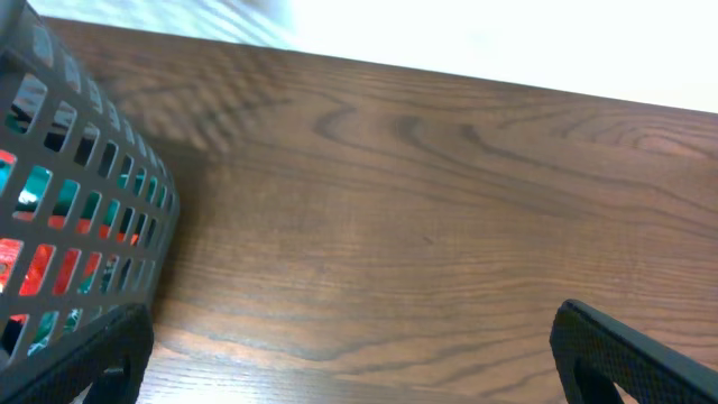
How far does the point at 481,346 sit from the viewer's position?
36.3 cm

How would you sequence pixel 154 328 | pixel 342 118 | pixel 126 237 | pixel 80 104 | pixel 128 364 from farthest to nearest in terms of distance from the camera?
pixel 342 118, pixel 154 328, pixel 126 237, pixel 80 104, pixel 128 364

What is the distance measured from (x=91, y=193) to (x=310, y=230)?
0.202m

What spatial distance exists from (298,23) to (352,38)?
6.1 centimetres

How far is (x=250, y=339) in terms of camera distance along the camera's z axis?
1.169 feet

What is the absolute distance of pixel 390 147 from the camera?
1.357 ft

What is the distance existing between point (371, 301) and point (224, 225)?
0.173 m

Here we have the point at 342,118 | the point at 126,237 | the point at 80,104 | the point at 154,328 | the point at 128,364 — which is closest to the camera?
the point at 128,364

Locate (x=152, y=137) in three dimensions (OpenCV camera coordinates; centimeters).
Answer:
(-22.8, -7.0, 40.5)

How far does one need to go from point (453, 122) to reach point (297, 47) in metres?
0.206

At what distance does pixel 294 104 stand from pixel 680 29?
382 mm

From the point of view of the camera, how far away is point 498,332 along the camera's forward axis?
0.367 metres

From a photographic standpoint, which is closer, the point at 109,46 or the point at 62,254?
the point at 62,254

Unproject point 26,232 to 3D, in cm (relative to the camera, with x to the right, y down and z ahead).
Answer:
(-15.6, 1.5, 17.1)

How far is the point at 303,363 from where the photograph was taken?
353 mm

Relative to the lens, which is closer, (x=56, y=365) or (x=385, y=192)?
(x=56, y=365)

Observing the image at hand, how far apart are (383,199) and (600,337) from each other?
323 mm

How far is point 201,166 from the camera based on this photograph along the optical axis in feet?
1.308

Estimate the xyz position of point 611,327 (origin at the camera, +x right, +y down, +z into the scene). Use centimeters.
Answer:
(5.4, 2.7, 7.6)

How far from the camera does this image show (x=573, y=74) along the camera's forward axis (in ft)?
1.348

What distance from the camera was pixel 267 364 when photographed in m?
0.351

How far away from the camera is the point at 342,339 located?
0.360 metres

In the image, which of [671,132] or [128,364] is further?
[671,132]
